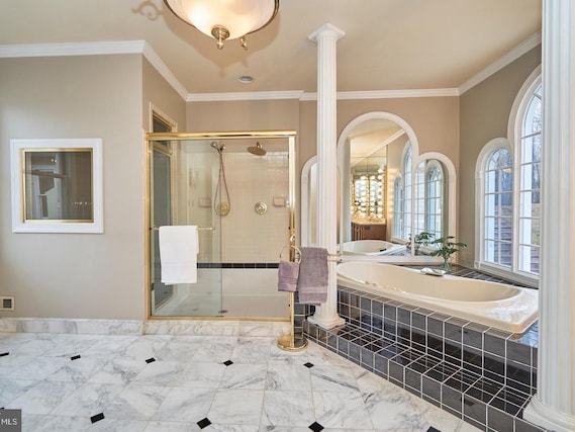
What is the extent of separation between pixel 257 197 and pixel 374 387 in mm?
2181

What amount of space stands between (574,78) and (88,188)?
3.26 m

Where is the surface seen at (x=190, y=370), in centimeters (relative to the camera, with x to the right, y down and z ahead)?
(-69, 109, 199)

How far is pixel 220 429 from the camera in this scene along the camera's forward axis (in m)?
1.45

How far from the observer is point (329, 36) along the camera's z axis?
2.30 m

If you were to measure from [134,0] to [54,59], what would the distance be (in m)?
1.17

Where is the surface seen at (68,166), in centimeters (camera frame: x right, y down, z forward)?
(-202, -46, 253)

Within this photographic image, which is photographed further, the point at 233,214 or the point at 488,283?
the point at 233,214

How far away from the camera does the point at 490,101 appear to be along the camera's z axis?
312 centimetres

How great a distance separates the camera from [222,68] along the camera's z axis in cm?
292

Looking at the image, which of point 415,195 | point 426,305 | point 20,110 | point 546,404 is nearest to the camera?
point 546,404

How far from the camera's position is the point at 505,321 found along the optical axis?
1725 mm

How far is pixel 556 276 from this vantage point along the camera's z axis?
122 cm

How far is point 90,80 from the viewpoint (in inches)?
98.2

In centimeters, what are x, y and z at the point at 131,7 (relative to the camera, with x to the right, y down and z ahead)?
(-114, -153, 203)

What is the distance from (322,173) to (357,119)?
5.54ft

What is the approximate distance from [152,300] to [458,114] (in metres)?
4.09

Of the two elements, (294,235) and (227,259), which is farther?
(227,259)

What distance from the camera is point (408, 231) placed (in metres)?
3.62

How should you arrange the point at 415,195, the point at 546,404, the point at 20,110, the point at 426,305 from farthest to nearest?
the point at 415,195
the point at 20,110
the point at 426,305
the point at 546,404

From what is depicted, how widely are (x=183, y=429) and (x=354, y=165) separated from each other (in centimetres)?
302

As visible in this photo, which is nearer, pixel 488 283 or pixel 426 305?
pixel 426 305

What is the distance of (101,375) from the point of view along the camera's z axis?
1904 mm
